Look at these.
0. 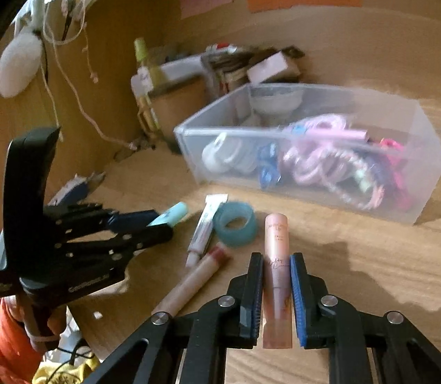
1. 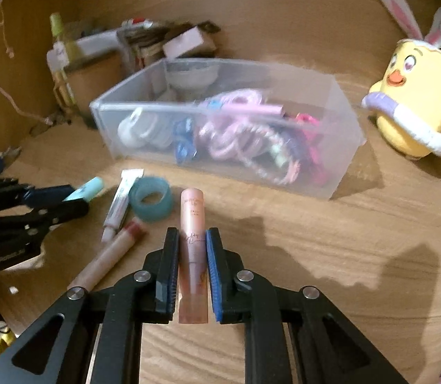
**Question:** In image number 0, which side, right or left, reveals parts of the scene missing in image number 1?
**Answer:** Left.

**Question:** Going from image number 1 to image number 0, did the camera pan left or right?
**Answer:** Left.

